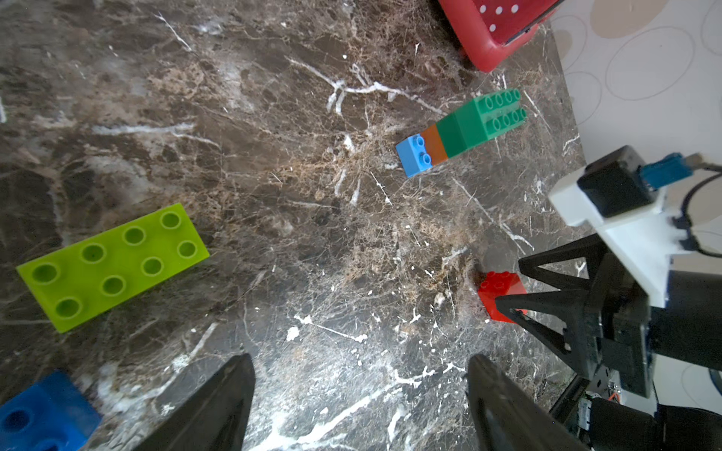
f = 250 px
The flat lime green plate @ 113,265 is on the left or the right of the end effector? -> Left.
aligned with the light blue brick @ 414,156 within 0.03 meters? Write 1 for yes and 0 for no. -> 0
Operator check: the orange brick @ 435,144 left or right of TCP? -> Right.
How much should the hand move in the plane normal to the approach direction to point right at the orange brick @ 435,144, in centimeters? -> 7.1 centimeters to the right; 4.6 centimeters up.
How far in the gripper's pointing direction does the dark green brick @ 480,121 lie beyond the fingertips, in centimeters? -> 14.4 centimeters.
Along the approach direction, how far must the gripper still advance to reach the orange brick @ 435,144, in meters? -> 0.174 meters.
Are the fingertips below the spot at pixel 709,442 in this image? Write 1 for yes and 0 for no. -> 0.
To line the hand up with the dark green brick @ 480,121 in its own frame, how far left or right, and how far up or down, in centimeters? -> 9.5 centimeters to the right; 6.7 centimeters up.
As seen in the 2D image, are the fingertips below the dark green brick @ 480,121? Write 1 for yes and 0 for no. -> 1.
